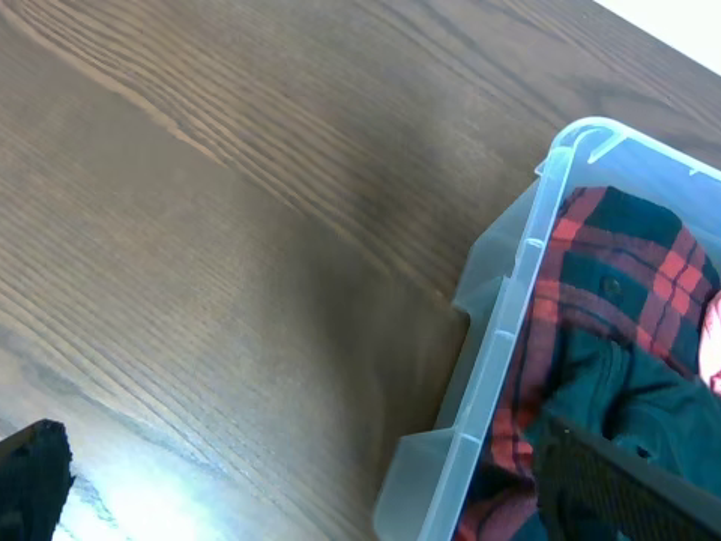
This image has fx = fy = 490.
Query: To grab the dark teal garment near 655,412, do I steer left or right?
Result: The answer is right.
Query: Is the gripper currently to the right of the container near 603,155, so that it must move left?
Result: No.
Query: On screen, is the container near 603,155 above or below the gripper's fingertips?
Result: In the image, the container near 603,155 is above the gripper's fingertips.
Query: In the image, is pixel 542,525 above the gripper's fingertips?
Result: No.
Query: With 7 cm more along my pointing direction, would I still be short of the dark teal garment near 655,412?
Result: Yes.
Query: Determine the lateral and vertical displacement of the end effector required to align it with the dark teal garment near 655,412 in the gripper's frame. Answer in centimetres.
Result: Move the gripper 16 cm right and 8 cm down.
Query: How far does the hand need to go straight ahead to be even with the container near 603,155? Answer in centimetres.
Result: Around 21 cm to go.
